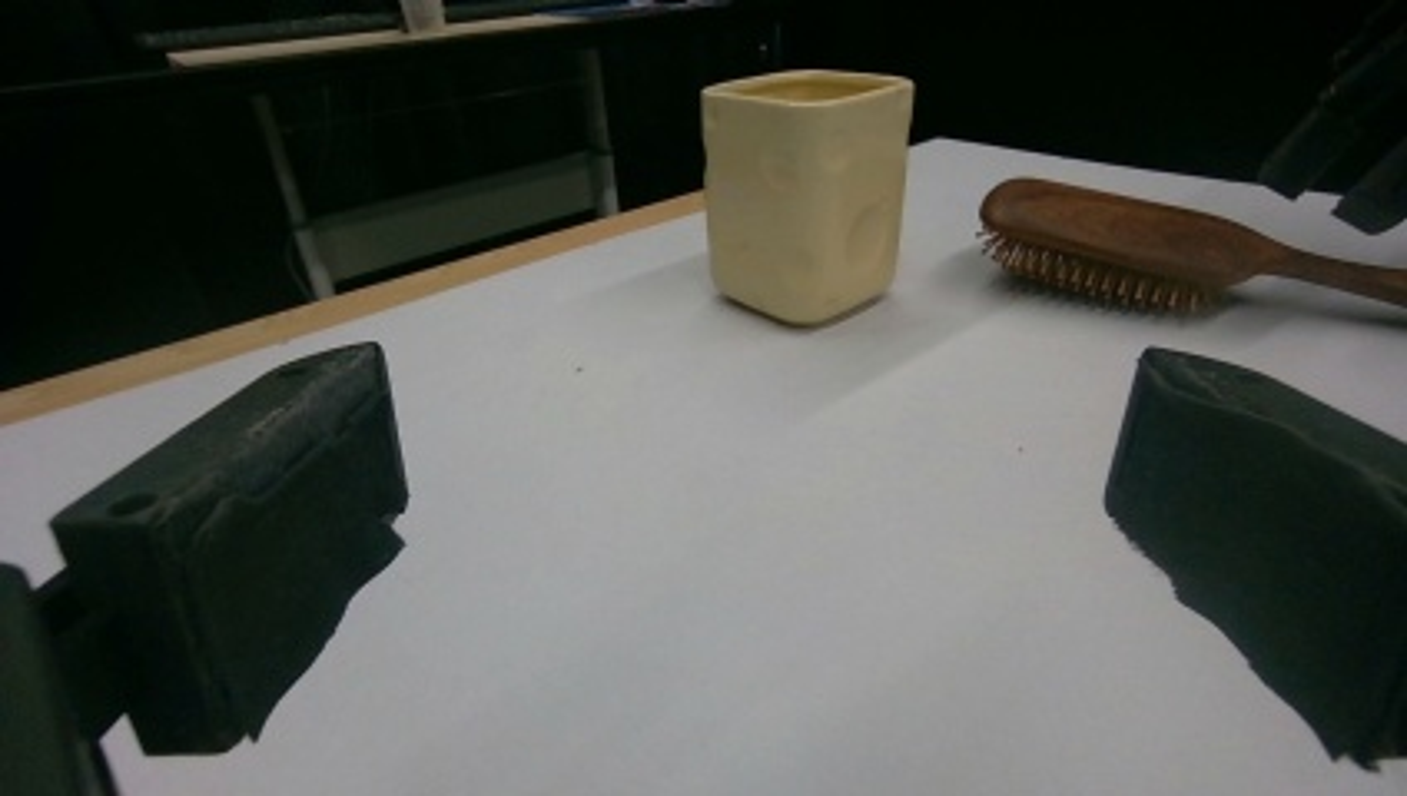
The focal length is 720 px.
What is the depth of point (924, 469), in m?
0.268
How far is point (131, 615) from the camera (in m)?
0.060
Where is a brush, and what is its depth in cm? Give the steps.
Position in the image: (1136, 253)
Edge pixels: (1182, 308), (1201, 214)
Size in pixels = sqrt((1201 - 1182)^2 + (308 - 214)^2) = 96 px
Actual size: about 4.8 cm
Distance = focal length * actual size / size in pixels = 720 * 4.8 / 96 = 36.0 cm
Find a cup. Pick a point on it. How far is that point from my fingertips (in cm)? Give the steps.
Where the fingertips would meet: at (767, 411), depth: about 11.2 cm
Cup: at (808, 124), depth: about 31.0 cm
Ahead = object depth - fingertip depth = 31.0 - 11.2 = 19.8 cm
Right of the fingertips: about 3.5 cm
Down from the fingertips: about -12.0 cm
Straight-line distance = sqrt(ahead^2 + right^2 + down^2) = sqrt(19.8^2 + 3.5^2 + (-12.0)^2) = 23.4 cm
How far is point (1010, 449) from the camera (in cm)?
27.6
